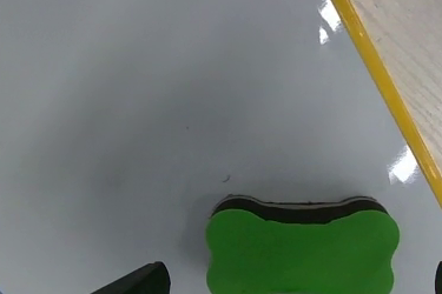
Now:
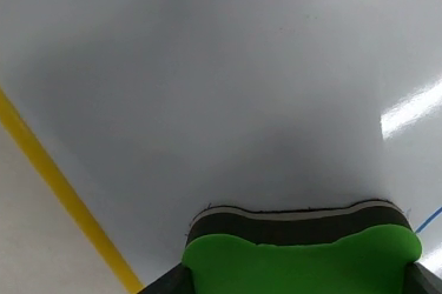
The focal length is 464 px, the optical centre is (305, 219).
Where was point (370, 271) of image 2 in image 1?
moved
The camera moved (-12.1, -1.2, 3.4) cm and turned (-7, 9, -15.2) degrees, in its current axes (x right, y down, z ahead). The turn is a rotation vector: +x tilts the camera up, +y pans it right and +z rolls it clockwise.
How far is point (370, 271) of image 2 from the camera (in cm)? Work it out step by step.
Same point in image 1: it moved, so can't triangulate
Depth by eye ≈ 14.1 cm
